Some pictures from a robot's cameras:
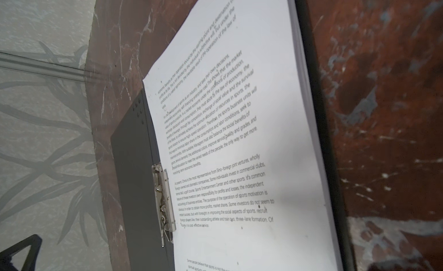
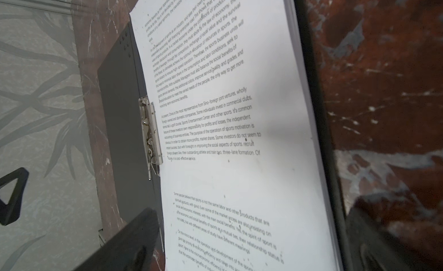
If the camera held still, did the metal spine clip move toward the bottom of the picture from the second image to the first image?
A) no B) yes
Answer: B
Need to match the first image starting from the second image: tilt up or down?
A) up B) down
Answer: A
